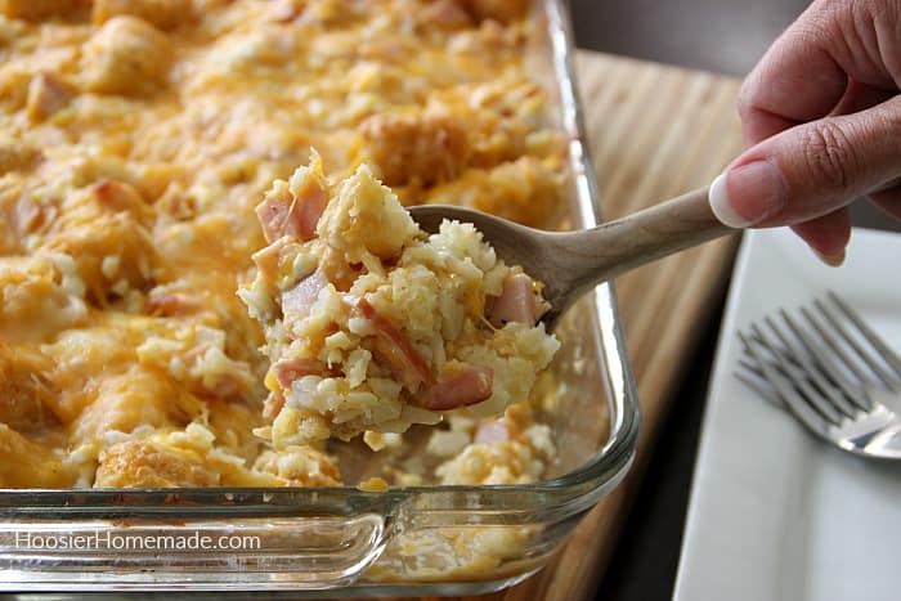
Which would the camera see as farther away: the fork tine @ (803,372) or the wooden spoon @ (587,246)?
fork tine

